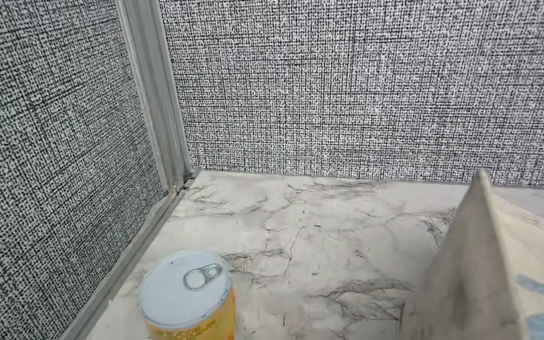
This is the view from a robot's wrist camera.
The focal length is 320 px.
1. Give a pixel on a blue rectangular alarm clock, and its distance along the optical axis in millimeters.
No blue rectangular alarm clock in this image
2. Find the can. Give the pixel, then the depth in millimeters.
column 191, row 319, 228 millimeters
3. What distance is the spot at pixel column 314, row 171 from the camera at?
Approximately 513 millimeters
